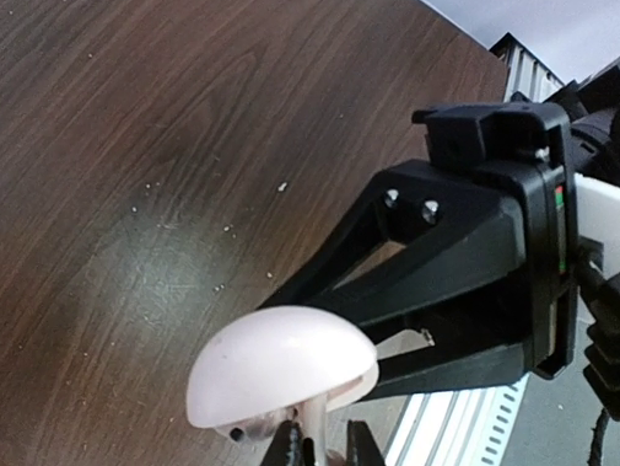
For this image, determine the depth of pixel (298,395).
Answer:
0.084 metres
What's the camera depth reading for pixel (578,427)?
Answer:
0.379 metres
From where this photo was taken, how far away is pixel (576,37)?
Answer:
0.482 metres
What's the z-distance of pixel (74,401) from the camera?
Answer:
0.250 metres
